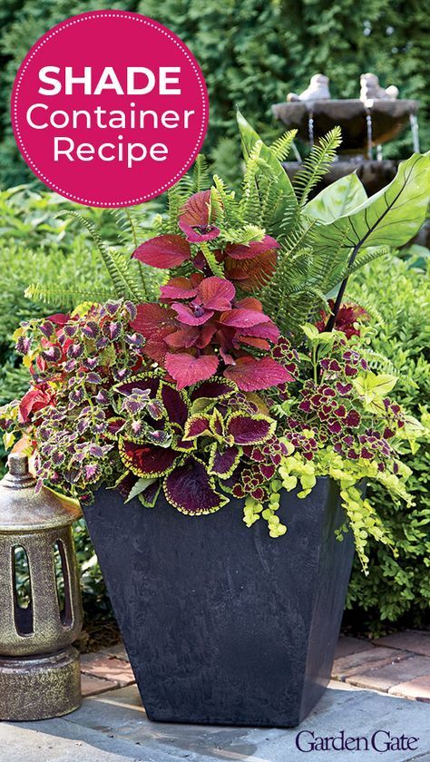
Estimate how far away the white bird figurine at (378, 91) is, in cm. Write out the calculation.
Edge pixels: (360, 90), (398, 90)
Physical span ≈ 22.2 cm
Span in the image = 398 − 360 = 38 px
Focal length ≈ 980 px
Depth = focal length × physical span / span in the image = 980 × 22.2 / 38 = 572.5 cm
